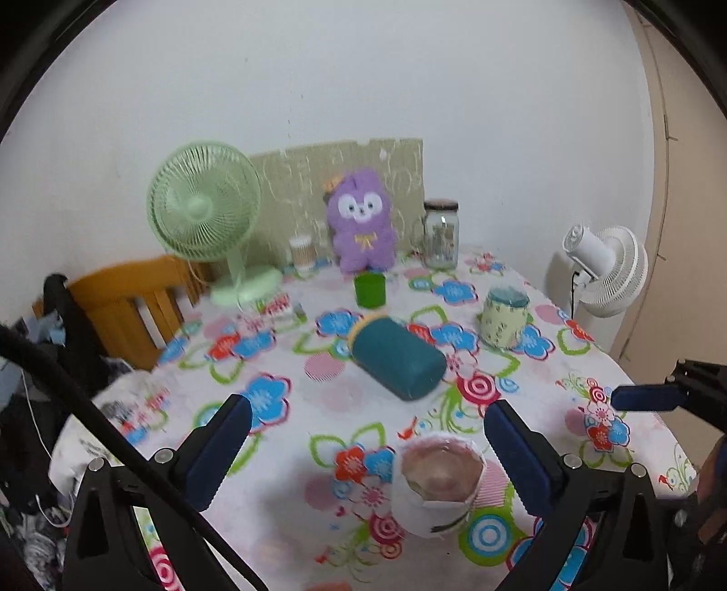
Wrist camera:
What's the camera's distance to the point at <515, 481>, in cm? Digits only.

7.6

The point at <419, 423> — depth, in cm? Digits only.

27.1

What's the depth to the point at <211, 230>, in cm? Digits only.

40.8

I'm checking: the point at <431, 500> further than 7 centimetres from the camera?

Yes.

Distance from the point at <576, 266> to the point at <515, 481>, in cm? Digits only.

81.5

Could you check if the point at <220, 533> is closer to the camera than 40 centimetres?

Yes.

